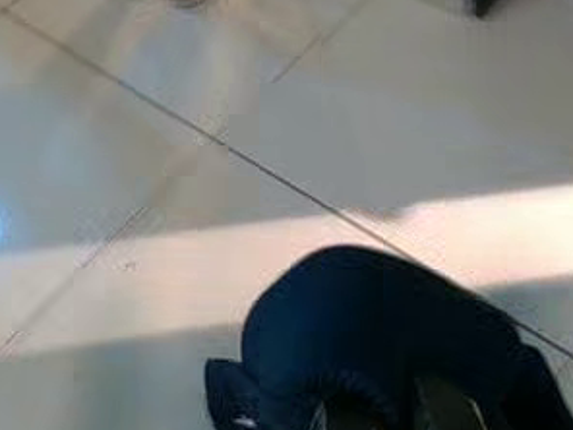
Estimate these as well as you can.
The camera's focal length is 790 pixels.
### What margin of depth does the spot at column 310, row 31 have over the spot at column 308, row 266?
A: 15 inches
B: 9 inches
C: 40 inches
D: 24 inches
C

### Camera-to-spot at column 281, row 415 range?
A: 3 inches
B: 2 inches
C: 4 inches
C

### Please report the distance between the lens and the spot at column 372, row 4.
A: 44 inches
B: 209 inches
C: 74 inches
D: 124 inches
A

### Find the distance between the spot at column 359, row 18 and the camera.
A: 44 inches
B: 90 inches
A

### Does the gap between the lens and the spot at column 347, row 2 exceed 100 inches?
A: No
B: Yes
A

